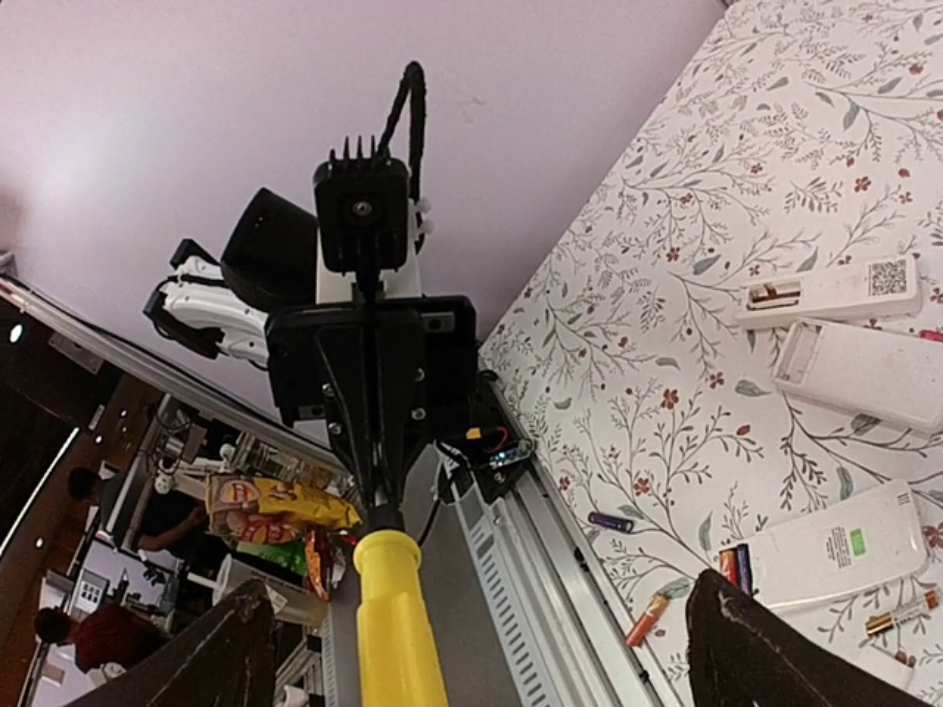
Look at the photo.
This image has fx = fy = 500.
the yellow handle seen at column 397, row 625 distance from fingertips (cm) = 2.0
